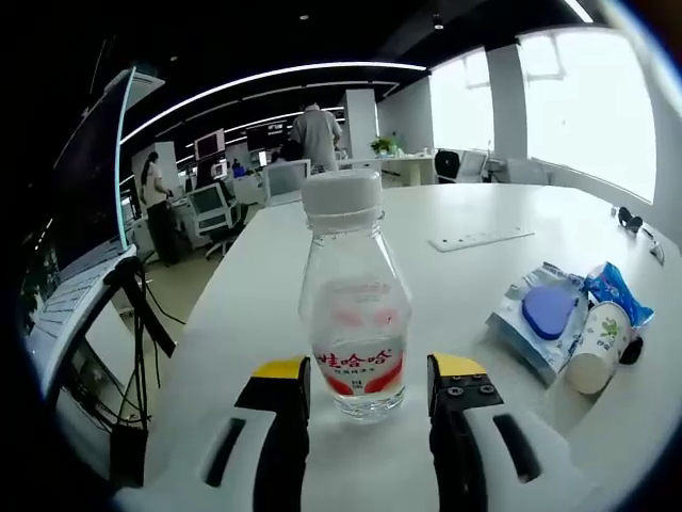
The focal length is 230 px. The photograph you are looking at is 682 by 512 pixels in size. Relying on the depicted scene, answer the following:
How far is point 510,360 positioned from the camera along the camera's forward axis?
0.584ft

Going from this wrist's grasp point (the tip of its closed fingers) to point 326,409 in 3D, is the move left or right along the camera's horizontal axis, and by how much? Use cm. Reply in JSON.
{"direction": "left", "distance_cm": 2.7}

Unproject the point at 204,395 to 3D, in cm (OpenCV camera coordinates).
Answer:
(-16.7, 14.1, 16.4)

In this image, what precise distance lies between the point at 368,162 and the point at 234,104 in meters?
3.61

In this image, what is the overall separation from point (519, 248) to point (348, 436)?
1.457 ft

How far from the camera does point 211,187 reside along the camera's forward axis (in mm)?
1969

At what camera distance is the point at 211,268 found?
214.9cm

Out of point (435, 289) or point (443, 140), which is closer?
point (435, 289)

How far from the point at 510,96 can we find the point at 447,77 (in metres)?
1.59

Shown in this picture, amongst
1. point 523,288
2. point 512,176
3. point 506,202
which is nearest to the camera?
point 523,288

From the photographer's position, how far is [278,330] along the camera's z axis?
10.05 inches

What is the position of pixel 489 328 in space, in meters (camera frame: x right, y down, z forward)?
(0.149, 0.076, 0.222)

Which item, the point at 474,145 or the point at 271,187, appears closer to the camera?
the point at 271,187

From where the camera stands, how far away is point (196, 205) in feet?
6.65

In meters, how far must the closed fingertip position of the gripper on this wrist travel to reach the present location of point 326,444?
0.10

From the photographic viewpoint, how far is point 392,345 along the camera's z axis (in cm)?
9.8

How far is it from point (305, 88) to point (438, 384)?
5.51 m

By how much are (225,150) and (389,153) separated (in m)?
2.46

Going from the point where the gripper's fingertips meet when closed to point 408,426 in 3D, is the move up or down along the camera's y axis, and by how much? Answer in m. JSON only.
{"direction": "down", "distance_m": 0.081}

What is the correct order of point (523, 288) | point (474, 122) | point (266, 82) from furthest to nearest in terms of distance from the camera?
point (266, 82)
point (474, 122)
point (523, 288)

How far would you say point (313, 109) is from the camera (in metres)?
2.04

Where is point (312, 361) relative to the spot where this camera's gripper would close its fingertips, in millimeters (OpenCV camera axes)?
(-47, 51, 88)

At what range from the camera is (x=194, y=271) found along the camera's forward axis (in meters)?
2.14

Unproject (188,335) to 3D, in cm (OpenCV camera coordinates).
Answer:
(-25.1, 10.6, 24.2)

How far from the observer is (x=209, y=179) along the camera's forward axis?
2.15 meters

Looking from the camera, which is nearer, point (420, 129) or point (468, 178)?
point (468, 178)

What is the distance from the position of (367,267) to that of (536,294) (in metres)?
0.28
